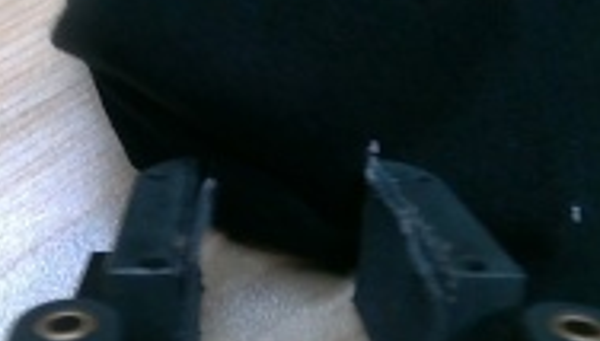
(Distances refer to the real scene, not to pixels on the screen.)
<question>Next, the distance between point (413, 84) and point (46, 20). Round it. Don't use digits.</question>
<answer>Seven centimetres.</answer>
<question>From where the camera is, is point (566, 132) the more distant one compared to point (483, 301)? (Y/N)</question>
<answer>Y.</answer>
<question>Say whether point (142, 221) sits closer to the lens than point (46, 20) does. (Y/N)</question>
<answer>Y.</answer>
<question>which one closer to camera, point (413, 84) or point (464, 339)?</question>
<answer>Point (464, 339).</answer>
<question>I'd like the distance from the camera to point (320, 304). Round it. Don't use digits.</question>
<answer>Eleven centimetres.</answer>
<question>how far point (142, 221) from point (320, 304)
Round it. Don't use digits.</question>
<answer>Four centimetres.</answer>
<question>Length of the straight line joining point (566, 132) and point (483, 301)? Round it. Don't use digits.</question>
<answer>Five centimetres.</answer>
